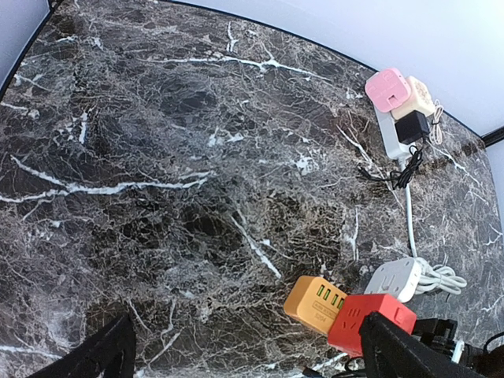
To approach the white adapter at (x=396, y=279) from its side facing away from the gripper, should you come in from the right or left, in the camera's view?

right

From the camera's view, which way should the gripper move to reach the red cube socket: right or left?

right

